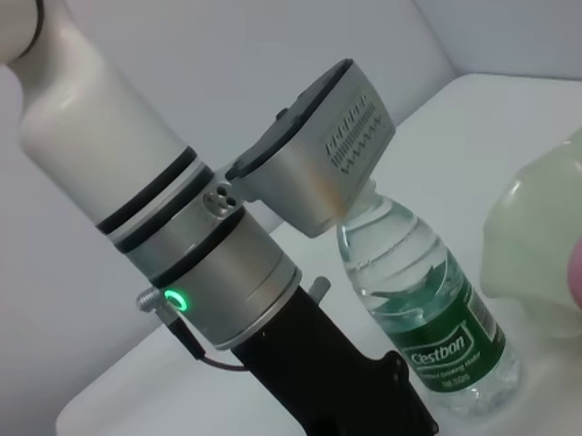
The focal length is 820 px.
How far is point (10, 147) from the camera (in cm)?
81.2
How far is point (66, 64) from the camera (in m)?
0.360
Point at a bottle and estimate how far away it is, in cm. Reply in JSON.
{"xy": [406, 275], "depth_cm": 46.0}
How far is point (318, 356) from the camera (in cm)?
39.4
